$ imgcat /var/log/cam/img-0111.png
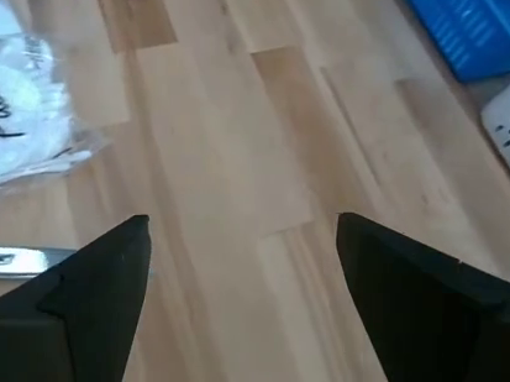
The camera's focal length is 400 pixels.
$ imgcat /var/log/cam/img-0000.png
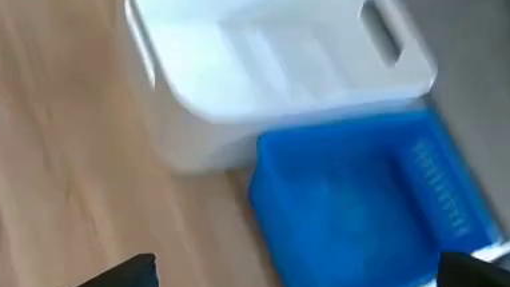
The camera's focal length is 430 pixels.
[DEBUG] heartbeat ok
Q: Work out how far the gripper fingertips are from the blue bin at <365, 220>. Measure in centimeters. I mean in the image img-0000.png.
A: 22.6
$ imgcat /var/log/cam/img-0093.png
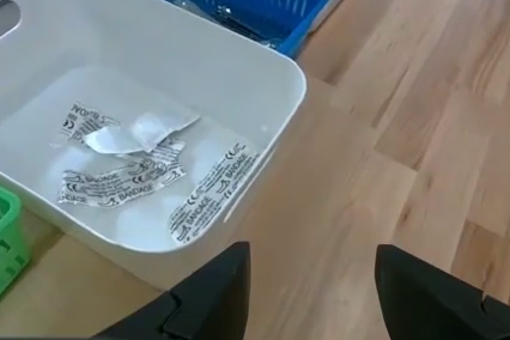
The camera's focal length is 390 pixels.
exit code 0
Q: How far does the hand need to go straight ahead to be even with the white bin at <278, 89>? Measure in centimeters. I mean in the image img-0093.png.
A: 14.5
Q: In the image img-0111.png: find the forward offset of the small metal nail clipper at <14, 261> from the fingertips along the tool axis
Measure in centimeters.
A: 6.1
